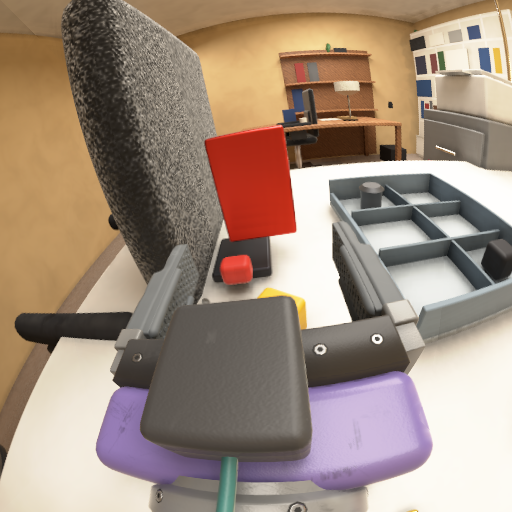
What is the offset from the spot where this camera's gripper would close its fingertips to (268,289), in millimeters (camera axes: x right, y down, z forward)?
(10, 39, 94)

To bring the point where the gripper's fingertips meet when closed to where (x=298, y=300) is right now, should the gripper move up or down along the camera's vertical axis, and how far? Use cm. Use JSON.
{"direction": "down", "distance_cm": 4.7}

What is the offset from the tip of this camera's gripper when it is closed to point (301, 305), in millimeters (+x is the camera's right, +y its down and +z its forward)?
(41, 52, 70)

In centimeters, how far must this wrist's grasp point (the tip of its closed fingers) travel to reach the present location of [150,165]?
16.7

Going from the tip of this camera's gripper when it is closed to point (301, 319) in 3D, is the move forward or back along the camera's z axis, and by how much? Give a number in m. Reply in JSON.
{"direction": "forward", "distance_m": 0.075}

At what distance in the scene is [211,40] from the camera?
2.72 m

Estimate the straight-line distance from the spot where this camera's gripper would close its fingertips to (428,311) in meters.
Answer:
0.16

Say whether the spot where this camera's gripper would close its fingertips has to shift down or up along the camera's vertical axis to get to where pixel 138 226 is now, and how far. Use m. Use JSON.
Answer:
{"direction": "up", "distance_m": 0.029}

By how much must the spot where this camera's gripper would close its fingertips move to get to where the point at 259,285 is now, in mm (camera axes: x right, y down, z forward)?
(2, 45, 178)

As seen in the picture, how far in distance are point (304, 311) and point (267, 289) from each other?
0.05m

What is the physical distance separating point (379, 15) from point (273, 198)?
487.4cm

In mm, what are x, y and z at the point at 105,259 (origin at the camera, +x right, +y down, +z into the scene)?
(-1590, 37, 2192)

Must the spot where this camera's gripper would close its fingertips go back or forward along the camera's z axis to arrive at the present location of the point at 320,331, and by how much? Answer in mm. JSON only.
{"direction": "back", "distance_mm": 88}

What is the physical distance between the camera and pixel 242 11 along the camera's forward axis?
86.96 inches

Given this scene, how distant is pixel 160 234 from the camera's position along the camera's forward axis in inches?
10.16

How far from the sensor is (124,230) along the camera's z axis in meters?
0.24

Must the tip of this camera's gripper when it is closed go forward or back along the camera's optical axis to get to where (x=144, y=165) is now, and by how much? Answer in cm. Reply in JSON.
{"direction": "forward", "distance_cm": 6.3}

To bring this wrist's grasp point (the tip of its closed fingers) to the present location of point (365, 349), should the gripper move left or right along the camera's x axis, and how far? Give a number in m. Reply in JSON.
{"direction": "right", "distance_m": 0.028}

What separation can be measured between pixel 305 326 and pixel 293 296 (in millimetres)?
41

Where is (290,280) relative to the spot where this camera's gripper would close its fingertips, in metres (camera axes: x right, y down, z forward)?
(0.045, 0.038, 0.175)
